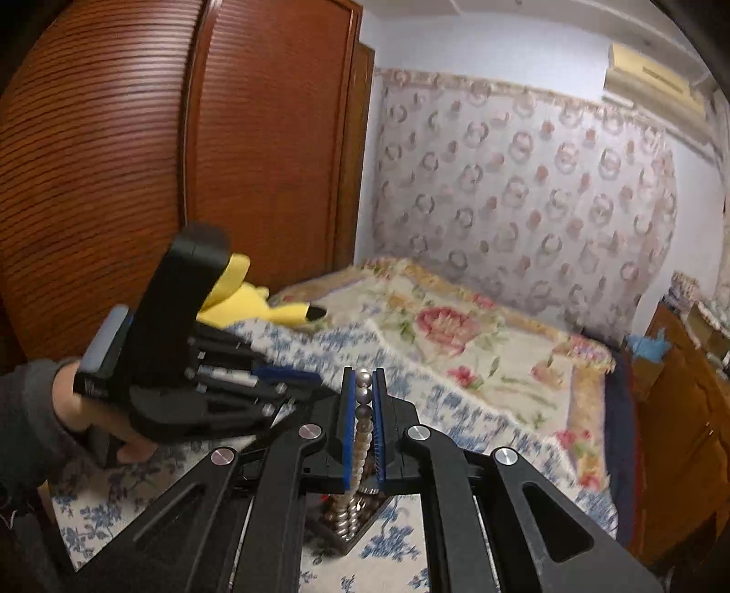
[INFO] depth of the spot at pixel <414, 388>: 72 centimetres
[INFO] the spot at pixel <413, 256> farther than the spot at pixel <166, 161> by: 159 centimetres
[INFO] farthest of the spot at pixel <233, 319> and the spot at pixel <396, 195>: the spot at pixel <396, 195>
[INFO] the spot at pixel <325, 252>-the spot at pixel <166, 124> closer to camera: the spot at pixel <166, 124>
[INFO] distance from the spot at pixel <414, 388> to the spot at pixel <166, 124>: 106 centimetres
